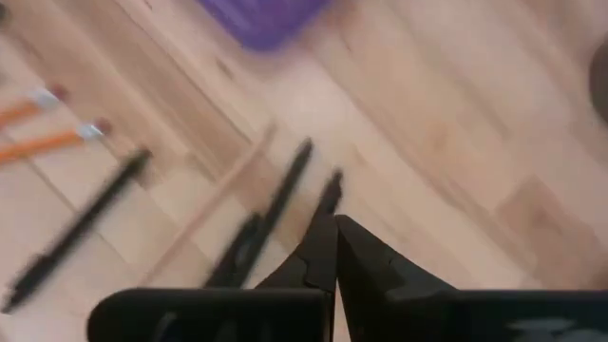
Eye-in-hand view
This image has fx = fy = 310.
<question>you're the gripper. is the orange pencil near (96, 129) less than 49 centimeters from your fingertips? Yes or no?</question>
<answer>Yes</answer>
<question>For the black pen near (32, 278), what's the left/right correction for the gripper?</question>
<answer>Left: 19.8 centimeters</answer>
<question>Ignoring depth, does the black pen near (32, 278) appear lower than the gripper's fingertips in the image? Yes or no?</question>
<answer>Yes</answer>
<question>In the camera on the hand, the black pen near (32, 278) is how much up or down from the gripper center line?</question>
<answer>Down: 8.7 centimeters</answer>
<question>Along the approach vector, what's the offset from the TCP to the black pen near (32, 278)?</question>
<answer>7.5 centimeters</answer>
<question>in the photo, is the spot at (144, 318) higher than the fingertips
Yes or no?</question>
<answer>No</answer>
